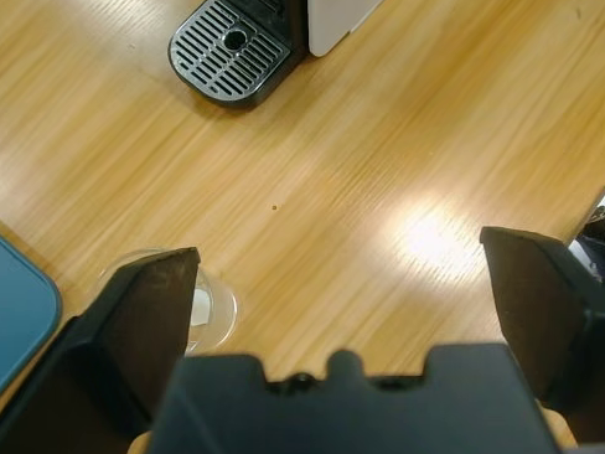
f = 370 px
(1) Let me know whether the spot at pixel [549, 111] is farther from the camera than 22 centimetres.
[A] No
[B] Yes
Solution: [B]
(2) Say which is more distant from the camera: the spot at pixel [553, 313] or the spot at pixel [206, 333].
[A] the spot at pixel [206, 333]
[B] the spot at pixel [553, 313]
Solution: [A]
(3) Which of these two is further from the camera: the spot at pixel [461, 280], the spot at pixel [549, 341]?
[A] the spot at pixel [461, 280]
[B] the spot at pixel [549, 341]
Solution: [A]
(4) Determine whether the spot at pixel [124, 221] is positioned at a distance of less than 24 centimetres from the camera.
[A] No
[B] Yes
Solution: [A]
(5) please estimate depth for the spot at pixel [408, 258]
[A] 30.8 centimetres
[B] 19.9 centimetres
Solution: [A]
